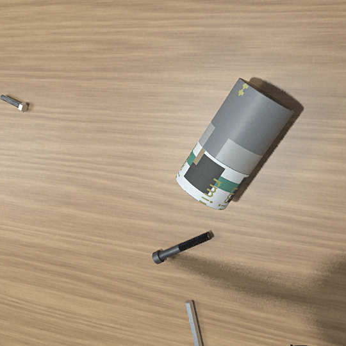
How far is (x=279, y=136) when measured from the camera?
19.0 centimetres

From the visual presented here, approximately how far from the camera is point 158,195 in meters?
0.214

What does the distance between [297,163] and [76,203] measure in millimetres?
115

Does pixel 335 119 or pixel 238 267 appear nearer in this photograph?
pixel 335 119

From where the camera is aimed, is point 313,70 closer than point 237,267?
Yes

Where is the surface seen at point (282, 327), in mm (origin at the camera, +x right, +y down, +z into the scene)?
(50, 71, 202)

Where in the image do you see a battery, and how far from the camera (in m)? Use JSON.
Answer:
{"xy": [232, 144], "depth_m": 0.172}

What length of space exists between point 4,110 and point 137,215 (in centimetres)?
9.7

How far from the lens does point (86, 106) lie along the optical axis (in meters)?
0.221

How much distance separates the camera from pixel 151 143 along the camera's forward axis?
211 mm

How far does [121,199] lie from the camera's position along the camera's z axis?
221 mm

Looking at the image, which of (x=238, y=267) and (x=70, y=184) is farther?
(x=70, y=184)

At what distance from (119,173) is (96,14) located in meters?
0.080

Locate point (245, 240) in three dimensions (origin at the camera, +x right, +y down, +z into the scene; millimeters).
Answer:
(33, 31, 202)

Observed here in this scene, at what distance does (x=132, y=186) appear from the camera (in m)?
0.218

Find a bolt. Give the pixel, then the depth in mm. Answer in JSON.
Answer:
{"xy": [180, 247], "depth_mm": 208}

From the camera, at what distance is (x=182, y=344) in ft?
0.722

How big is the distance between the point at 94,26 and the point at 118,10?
0.015m

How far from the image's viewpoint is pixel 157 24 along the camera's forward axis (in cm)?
20.2
